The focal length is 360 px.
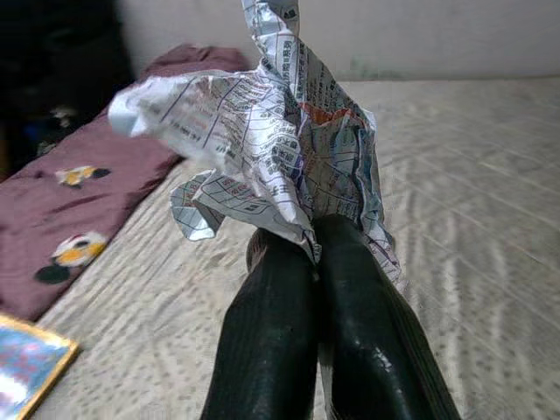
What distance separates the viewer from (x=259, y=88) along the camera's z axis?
4.04 inches

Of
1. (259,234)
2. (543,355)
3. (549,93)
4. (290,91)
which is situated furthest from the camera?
(549,93)

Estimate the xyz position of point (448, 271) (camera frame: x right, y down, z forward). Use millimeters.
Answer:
(262, 98, 550)

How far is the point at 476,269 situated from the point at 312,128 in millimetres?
540

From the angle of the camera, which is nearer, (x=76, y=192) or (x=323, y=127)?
(x=323, y=127)

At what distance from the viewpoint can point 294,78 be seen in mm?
105

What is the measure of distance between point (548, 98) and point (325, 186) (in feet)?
3.829

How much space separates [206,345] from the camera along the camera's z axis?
1.637 ft

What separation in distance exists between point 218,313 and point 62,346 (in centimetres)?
22.8

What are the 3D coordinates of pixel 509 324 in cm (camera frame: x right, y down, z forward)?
(30.6, 15.4, 47.0)

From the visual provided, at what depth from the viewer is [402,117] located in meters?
0.994

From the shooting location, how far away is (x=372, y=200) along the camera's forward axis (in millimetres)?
124

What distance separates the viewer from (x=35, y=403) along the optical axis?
0.462m

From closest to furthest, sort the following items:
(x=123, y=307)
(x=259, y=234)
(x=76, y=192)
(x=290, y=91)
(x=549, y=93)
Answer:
(x=259, y=234), (x=290, y=91), (x=123, y=307), (x=76, y=192), (x=549, y=93)

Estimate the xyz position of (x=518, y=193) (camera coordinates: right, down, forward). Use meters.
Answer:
(0.461, -0.029, 0.681)

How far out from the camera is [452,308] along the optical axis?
1.636 feet

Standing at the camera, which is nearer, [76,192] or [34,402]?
[34,402]

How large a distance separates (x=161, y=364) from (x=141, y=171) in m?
0.540

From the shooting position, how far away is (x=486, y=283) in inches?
20.65

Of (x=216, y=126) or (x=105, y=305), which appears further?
(x=105, y=305)

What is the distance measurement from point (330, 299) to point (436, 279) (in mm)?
536

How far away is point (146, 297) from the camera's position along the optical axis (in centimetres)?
58.7

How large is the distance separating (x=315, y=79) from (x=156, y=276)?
1.906 ft
